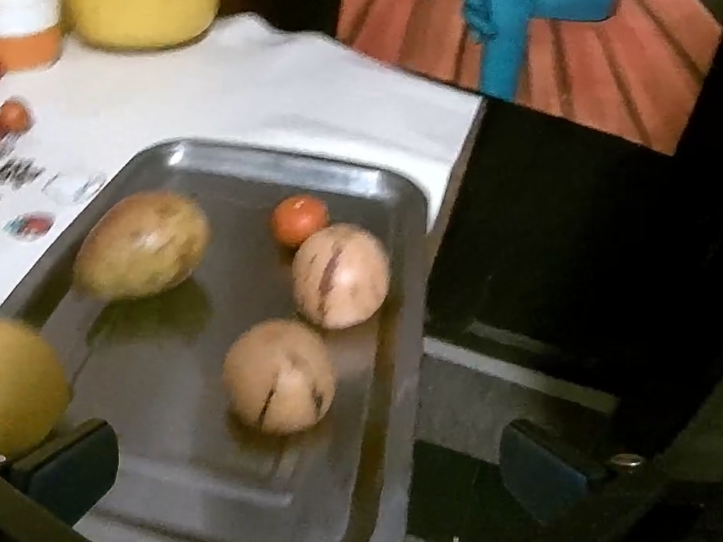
Prompt: From which side should air be blown at the yellow bowl at column 127, row 13 to move it toward the photo's middle, left or right?
Response: left

Prompt: Under the convention that brightness falls off with distance from the lens in a depth image, which object shows up more brightly, the speckled tan fruit at column 277, row 374 or the small red round fruit at column 299, row 214?
Response: the speckled tan fruit

Prompt: For the small red round fruit at column 299, row 214 and the speckled tan fruit at column 277, row 374 to be equally far from the camera by moving only the small red round fruit at column 299, row 214, should the small red round fruit at column 299, row 214 go toward the camera or away from the camera?
Response: toward the camera

